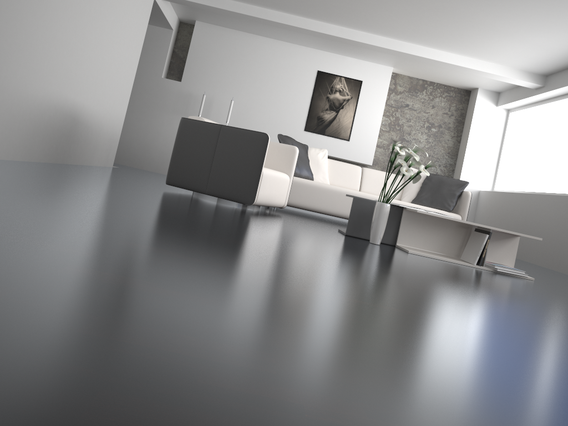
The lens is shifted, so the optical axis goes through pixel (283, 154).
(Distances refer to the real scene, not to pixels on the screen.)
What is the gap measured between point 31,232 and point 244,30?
6728mm

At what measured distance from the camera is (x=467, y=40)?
6.01 m

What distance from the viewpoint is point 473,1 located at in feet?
16.2

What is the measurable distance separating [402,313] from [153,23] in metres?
7.08

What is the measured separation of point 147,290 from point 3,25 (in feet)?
9.43

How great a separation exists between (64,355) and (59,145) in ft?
13.9

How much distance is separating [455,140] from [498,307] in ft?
21.7

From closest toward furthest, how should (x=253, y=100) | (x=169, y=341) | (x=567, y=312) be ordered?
1. (x=169, y=341)
2. (x=567, y=312)
3. (x=253, y=100)

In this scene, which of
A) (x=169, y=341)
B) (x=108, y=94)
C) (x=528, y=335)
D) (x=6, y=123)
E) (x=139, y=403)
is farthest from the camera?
(x=108, y=94)

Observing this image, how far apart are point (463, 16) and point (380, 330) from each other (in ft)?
16.1

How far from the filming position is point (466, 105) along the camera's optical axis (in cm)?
823

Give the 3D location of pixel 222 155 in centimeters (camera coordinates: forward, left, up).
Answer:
(413, 52, -1)

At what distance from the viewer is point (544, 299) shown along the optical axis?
101 inches

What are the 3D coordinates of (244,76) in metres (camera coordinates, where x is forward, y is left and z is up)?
(7.79, 0.62, 1.24)

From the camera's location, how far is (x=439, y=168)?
8.16 meters

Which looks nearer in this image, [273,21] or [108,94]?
[108,94]

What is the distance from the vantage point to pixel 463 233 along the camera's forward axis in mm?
3838

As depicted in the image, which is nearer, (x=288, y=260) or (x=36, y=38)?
(x=288, y=260)

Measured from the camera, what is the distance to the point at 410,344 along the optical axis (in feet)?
3.65

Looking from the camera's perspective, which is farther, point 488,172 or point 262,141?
point 488,172

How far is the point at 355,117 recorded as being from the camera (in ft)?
25.8

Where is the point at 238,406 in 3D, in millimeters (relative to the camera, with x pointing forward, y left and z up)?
(632, 59, -327)

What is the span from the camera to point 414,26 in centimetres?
597
